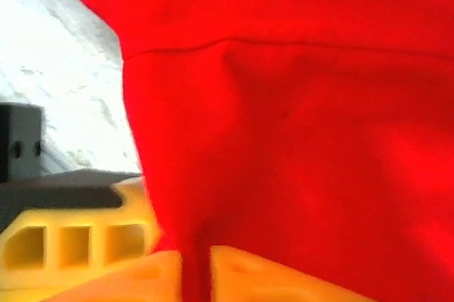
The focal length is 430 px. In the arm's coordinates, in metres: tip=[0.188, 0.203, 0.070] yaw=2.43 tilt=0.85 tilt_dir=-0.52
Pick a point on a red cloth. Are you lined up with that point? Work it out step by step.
Red cloth: pixel (322, 9)
Where the gripper would land if lowered vertically: (303, 182)
Gap right in the image ≈ -0.012 m (measured parallel to the ground, though from here the point appears right of the landing spot)
Gap up in the image ≈ 0.043 m
Image right, in the arm's axes = (cos(yaw), sin(yaw)) = (cos(2.43), sin(2.43)) = (-0.757, 0.653)
Image up, in the arm's axes = (-sin(yaw), cos(yaw)) = (-0.653, -0.757)
Move = gap right × image right + gap up × image up = -0.012 × (-0.757, 0.653) + 0.043 × (-0.653, -0.757) = (-0.019, -0.040) m
New position = tip + move = (0.188, 0.203) + (-0.019, -0.040) = (0.169, 0.163) m
Length of the move = √((-0.019)² + (-0.040)²) = 0.044 m
Lined up (within 0.02 m)? 0.044 ≥ 0.02, so no
